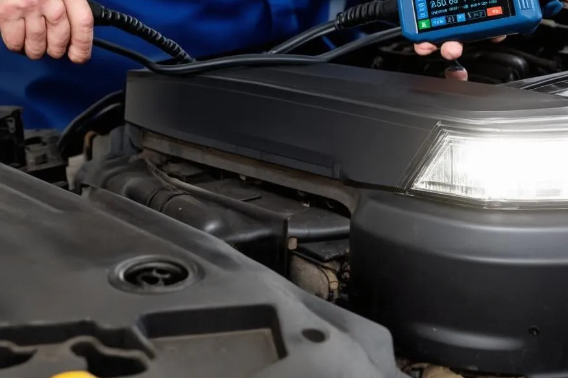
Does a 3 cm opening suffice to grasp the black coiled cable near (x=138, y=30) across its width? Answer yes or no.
yes

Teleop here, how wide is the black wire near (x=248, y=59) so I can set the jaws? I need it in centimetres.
1 cm

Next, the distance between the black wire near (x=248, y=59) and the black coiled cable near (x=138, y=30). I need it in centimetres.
13 cm

